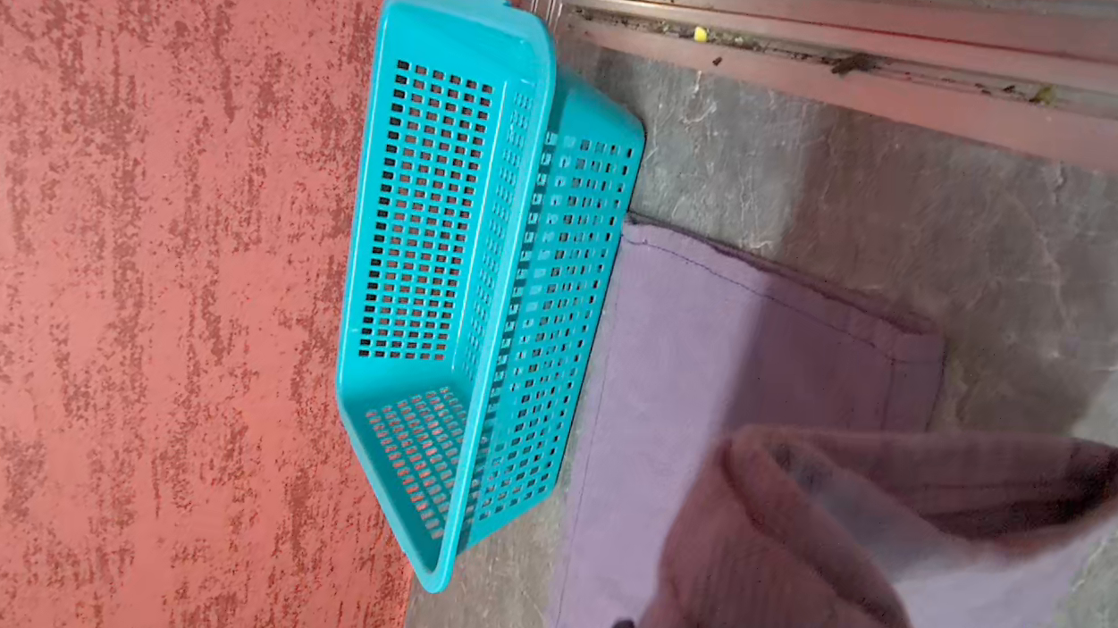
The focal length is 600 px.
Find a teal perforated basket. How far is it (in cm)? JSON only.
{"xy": [500, 163], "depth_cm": 53.4}
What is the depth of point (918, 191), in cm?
26.7
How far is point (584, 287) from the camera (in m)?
0.402
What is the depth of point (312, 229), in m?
0.519
